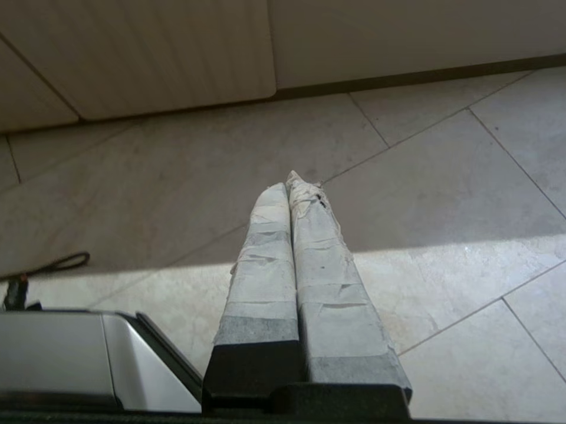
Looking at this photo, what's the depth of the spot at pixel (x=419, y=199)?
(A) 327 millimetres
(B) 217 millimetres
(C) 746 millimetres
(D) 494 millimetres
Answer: (C)
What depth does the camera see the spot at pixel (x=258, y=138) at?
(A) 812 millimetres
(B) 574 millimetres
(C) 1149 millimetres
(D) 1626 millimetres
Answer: (A)
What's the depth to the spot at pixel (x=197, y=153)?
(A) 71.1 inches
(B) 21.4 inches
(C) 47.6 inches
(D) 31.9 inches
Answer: (D)
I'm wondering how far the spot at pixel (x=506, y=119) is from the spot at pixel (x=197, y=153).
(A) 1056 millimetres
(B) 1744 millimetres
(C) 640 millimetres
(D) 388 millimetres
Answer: (C)
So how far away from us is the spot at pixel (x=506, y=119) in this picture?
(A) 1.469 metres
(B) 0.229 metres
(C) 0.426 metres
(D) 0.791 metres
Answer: (D)
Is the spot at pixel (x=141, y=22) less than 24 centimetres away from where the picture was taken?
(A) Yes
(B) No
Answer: (B)
